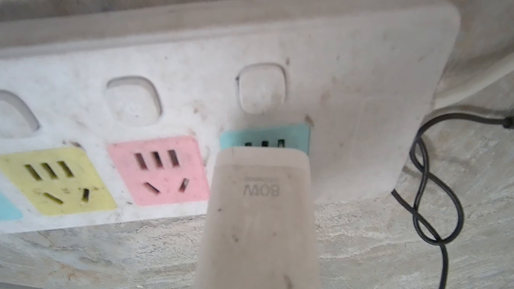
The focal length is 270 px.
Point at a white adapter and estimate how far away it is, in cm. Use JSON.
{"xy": [256, 261], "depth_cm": 7.4}
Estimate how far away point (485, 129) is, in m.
0.151
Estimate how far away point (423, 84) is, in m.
0.094
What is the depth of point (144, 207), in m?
0.126
